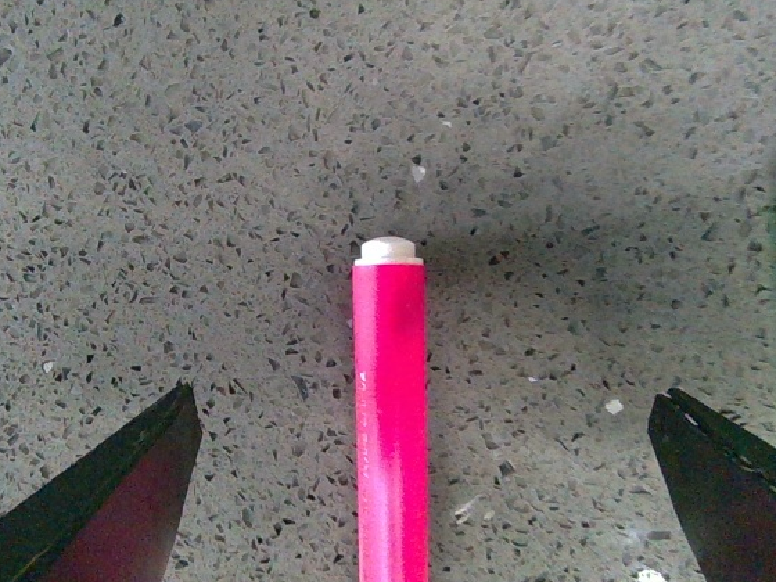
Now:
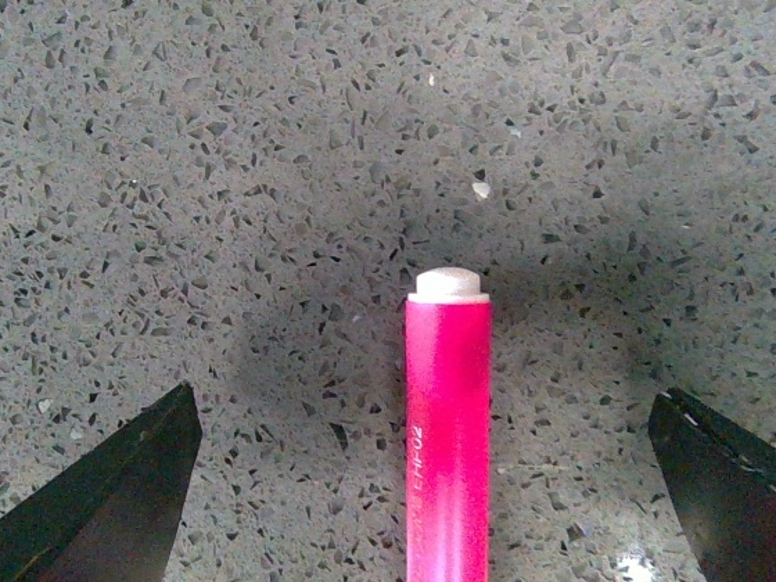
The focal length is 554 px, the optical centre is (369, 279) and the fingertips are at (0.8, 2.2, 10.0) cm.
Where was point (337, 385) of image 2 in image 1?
[298, 343]
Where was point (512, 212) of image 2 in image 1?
[444, 191]
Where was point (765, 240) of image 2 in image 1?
[663, 210]
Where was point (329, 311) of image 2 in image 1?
[290, 279]
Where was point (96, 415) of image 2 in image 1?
[92, 373]
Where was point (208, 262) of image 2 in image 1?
[187, 239]
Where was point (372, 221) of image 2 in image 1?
[325, 201]
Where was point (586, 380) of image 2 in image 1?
[513, 334]
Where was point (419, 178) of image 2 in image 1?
[365, 163]
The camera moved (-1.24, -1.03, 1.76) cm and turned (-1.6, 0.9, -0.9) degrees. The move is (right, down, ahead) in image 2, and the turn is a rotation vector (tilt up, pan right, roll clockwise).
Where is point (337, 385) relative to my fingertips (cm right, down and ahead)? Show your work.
In image 1: (298, 343)
Lens distortion: small
Without the rotation = (298, 343) rotated by (1.6, -0.9, 0.9) degrees = (288, 326)
Shift in y = 326 - 385 = -59 px
Pixels from centre = 326 - 279 = 47 px
Depth = (focal length × move down - pixels from centre × move ahead) / shift = (554 × (-1.03) - 47 × 1.76) / (-59) = (-570.62 - 82.72) / (-59) = -653.34 / (-59) = 11.1 cm
Right of the camera = (x - centre x) × depth / focal length = (337 - 369) × 11.1 / 554 = -0.6 cm
Down from the camera = (y - centre y) × depth / focal length = (385 - 279) × 11.1 / 554 = 2.1 cm
Offset = (right, down, depth) - fingertips = (-0.6, 2.1, 11.1) - (0.8, 2.2, 10.0) = (-1.4, -0.1, 1.1) cm
Between the fingers? maybe
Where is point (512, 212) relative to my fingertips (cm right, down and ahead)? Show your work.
In image 1: (444, 191)
Lens distortion: small
Without the rotation = (444, 191) rotated by (1.6, -0.9, 0.9) degrees = (437, 176)
Shift in x = 437 - 512 = -75 px
Pixels from centre = 437 - 369 = 68 px
Depth = (focal length × move right - pixels from centre × move ahead) / shift = (554 × (-1.24) - 68 × 1.76) / (-75) = (-686.96 - 119.68) / (-75) = -806.64 / (-75) = 10.8 cm
Right of the camera = (x - centre x) × depth / focal length = (512 - 369) × 10.8 / 554 = 2.8 cm
Down from the camera = (y - centre y) × depth / focal length = (212 - 279) × 10.8 / 554 = -1.3 cm
Offset = (right, down, depth) - fingertips = (2.8, -1.3, 10.8) - (0.8, 2.2, 10.0) = (2.0, -3.5, 0.8) cm
Between the fingers? no
